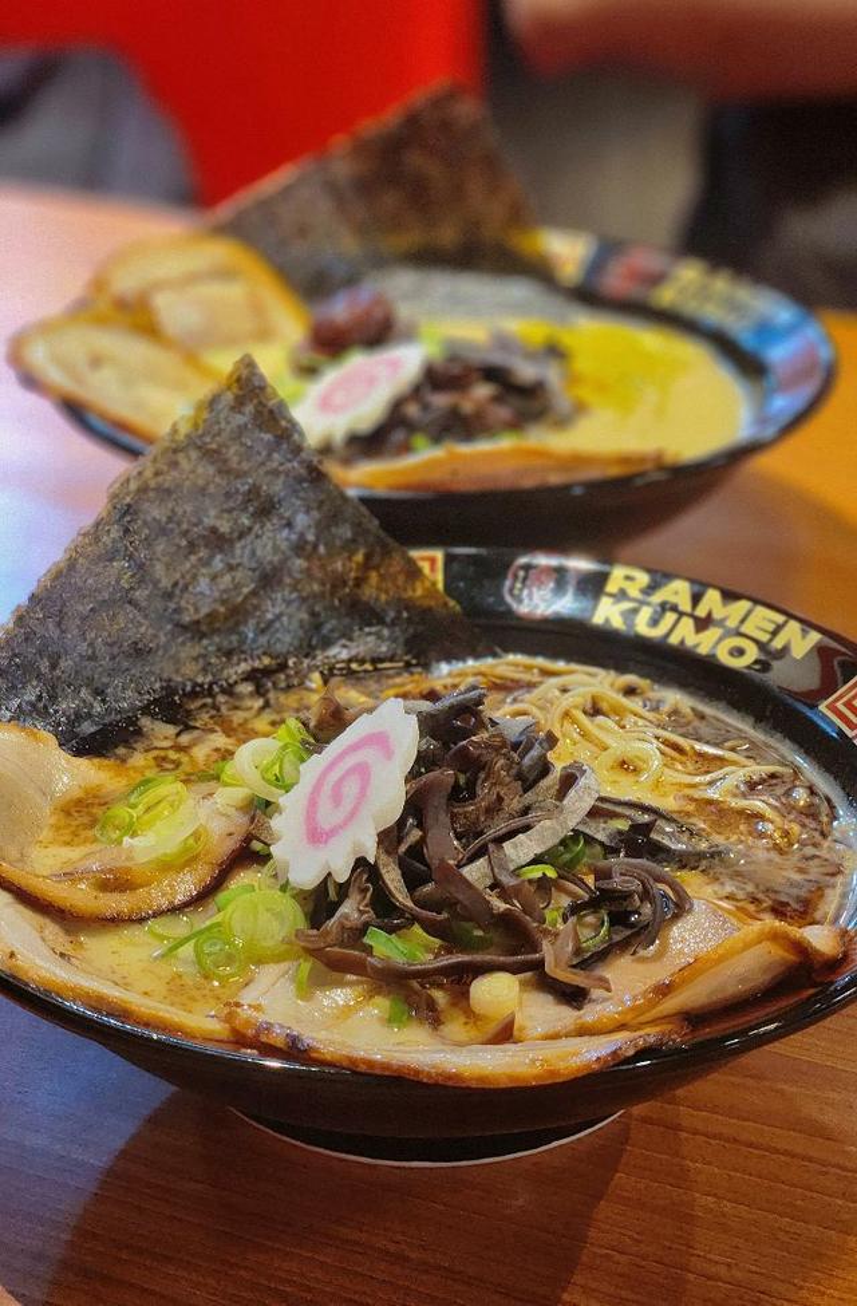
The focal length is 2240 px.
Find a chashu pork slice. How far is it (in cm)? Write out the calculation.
Position in the image: (544, 1013)
Edges: (244, 1040), (838, 954)
Apparent size = sqrt((838 - 244)**2 + (1040 - 954)**2) = 600 px
Physical size ~ 10.2 cm
Distance from the camera = focal length * physical size / apparent size = 2240 * 10.2 / 600 = 38.1 cm
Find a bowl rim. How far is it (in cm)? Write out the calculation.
Position in the image: (642, 307)
Edges: (85, 430), (824, 328)
Apparent size = sqrt((824 - 85)**2 + (430 - 328)**2) = 746 px
Physical size ~ 24.2 cm
Distance from the camera = focal length * physical size / apparent size = 2240 * 24.2 / 746 = 72.7 cm
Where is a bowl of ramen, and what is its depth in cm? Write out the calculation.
Position in the image: (445, 344)
Edges: (23, 331), (820, 391)
Apparent size = sqrt((820 - 23)**2 + (391 - 331)**2) = 799 px
Physical size ~ 25.6 cm
Distance from the camera = focal length * physical size / apparent size = 2240 * 25.6 / 799 = 71.8 cm
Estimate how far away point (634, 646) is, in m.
0.489
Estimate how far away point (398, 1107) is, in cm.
36.7
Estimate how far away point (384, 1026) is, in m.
0.388
